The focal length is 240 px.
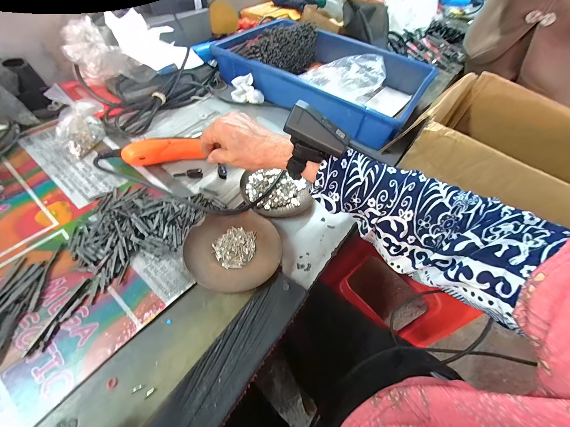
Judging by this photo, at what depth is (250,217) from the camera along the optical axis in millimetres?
330

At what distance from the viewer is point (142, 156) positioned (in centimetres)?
36.2

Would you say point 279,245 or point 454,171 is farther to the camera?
point 454,171

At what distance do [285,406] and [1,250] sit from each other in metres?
0.77

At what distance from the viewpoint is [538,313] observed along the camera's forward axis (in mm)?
157

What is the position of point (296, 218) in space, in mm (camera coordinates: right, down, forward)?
(16, 7, 346)

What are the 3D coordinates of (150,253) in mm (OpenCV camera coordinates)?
(-164, 49, 292)

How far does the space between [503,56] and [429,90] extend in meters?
0.24

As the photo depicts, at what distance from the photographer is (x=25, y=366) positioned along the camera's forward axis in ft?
0.73

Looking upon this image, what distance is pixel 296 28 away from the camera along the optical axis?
544 millimetres

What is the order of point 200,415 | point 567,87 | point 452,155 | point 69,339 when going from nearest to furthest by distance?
point 200,415 < point 69,339 < point 452,155 < point 567,87

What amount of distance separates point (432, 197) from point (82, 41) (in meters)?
0.59

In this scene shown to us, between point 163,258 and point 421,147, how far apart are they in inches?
15.43

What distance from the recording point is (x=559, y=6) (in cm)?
53.4

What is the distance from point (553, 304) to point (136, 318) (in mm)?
343

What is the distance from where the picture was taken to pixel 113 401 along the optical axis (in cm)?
21.0

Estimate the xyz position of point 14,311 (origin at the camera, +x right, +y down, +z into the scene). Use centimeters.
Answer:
(-27.6, 10.0, 24.5)

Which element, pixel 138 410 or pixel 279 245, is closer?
pixel 138 410

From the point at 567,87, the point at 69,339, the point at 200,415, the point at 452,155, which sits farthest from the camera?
the point at 567,87

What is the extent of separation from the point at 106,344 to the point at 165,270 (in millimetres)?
85

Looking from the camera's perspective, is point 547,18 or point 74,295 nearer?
point 74,295

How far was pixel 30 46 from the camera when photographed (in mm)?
423

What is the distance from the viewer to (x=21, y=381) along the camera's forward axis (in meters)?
0.21
